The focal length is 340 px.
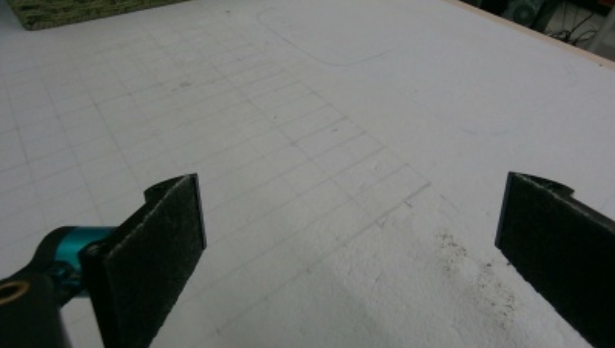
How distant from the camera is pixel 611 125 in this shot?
25.0cm

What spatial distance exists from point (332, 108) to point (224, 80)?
0.307 feet

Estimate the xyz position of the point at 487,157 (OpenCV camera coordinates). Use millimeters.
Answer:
(121, -11, 222)

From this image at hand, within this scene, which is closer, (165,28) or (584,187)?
(584,187)

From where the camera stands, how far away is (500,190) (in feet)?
0.67

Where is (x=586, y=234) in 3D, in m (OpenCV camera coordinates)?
(0.059, 0.013, 0.068)

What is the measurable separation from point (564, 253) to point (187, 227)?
9.0 cm

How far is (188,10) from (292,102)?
0.690ft

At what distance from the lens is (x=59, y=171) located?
205mm

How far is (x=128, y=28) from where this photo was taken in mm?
337

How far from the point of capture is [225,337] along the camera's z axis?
0.14 m

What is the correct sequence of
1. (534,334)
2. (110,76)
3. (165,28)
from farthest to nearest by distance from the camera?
(165,28) → (110,76) → (534,334)

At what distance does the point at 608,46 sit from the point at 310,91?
2029mm

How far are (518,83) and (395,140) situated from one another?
0.476ft

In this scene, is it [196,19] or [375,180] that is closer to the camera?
[375,180]

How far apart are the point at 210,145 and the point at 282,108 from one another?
0.06 metres

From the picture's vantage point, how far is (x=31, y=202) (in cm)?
18.8

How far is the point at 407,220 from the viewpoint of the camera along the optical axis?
186 millimetres

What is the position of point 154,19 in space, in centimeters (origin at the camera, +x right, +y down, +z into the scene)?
(-16.0, -16.3, 35.4)

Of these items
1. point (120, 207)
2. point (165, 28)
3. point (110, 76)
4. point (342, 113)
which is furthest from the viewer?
point (165, 28)

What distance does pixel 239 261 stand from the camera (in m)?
0.17

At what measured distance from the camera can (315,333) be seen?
14.4 centimetres

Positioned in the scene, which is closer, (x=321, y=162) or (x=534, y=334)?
(x=534, y=334)
